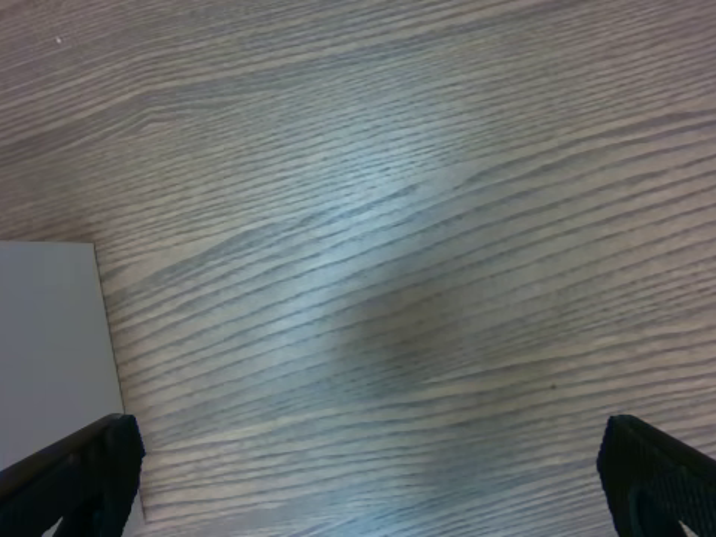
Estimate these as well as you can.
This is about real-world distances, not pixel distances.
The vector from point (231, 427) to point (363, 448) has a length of 3.3 inches.
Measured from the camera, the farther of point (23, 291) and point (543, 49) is point (543, 49).
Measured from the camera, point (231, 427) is 12.2 inches away.
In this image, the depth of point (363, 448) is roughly 12.0 inches.
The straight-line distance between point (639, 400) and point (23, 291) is 13.9 inches.
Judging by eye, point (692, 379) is 11.5 inches from the camera.
